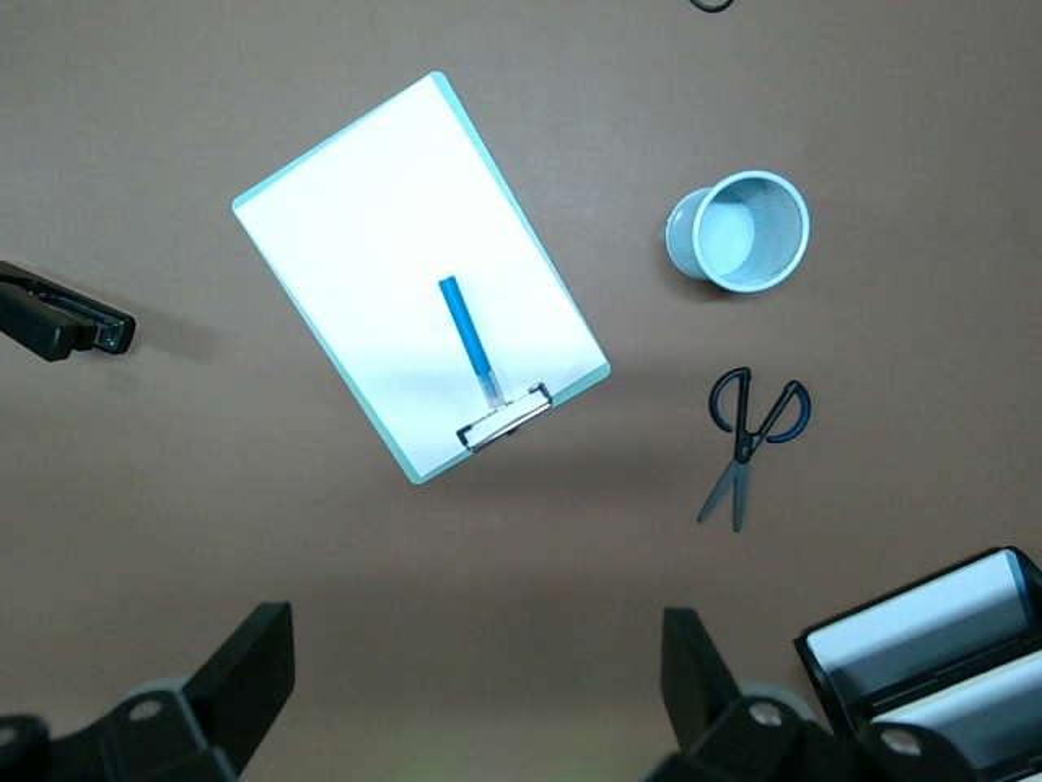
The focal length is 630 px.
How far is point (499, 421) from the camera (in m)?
0.60
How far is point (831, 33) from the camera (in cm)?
53.9
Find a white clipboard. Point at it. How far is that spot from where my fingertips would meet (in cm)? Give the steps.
Where the fingertips would meet: pixel (483, 623), depth ≈ 16.4 cm
White clipboard: pixel (415, 269), depth ≈ 57.3 cm
Forward = object depth − fingertip depth = 57.3 − 16.4 = 40.9 cm
Right of the fingertips ≈ -8.8 cm
Down from the fingertips ≈ -17.3 cm
Straight-line distance = √(forward² + right² + down²) = √(40.9² + (-8.8)² + (-17.3)²) = 45.3 cm
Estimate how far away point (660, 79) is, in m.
0.55
